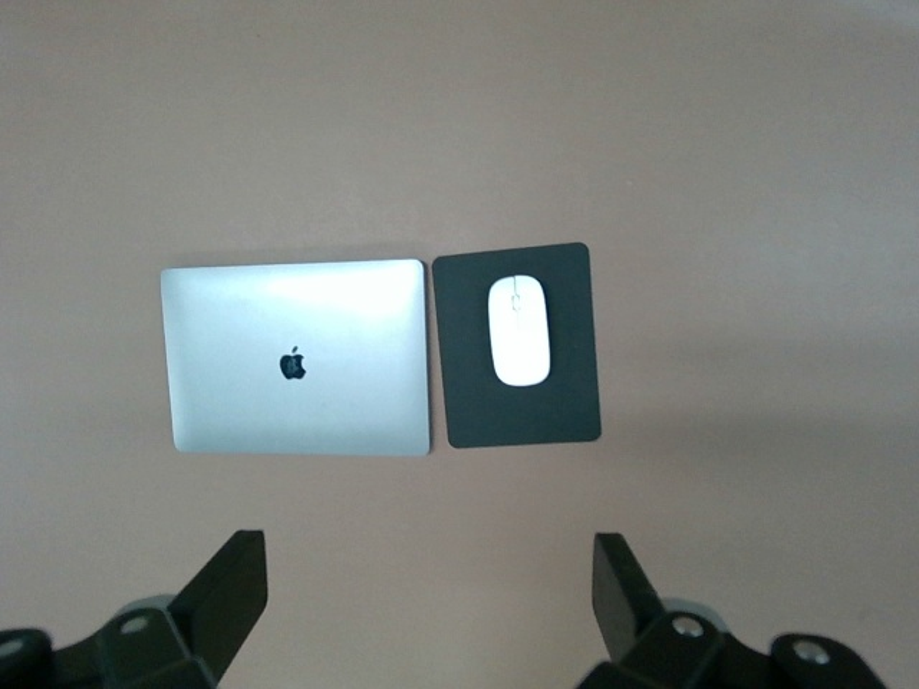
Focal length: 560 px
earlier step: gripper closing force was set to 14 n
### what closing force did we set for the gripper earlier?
the gripper closing force was set to 14 n.

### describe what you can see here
a silver laptop with a dark apple logo lies lid up on a plain beige surface. right beside it is a dark mouse pad with a white mouse on top. two black gripper fingers poke in from the bottom corners.

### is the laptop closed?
yes, the laptop is closed.

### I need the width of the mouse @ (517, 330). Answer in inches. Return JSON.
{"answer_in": 2.3}

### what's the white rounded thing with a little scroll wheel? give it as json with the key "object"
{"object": "computer mouse"}

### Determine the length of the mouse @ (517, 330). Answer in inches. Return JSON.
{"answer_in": 4.6}

